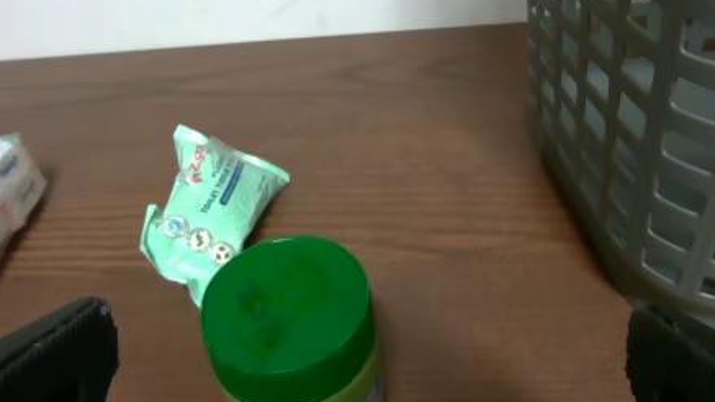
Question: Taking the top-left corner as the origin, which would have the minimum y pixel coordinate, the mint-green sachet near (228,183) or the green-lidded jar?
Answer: The mint-green sachet.

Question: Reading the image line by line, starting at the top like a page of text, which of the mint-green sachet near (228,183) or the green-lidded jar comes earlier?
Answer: The mint-green sachet.

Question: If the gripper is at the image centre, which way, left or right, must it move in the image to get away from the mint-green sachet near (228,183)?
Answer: Right.

